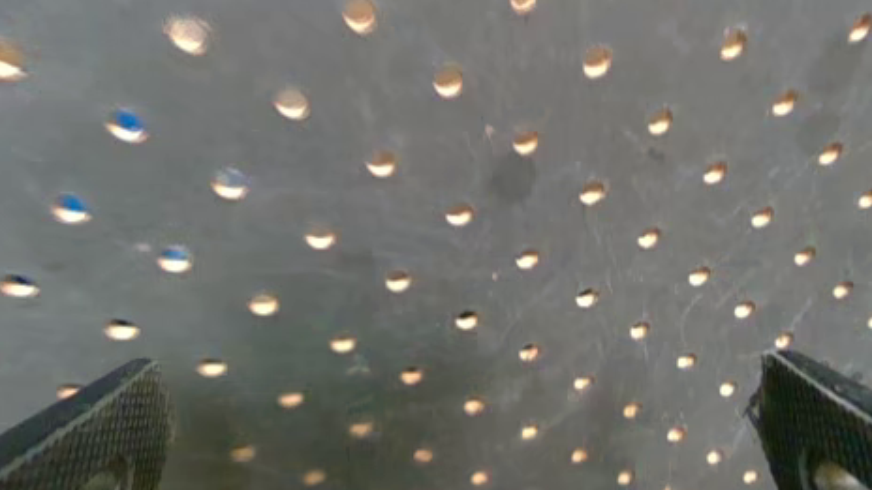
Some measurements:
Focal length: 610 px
The Euclidean distance from the gripper fingertips to the grey perforated pegboard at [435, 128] is 4.4cm.
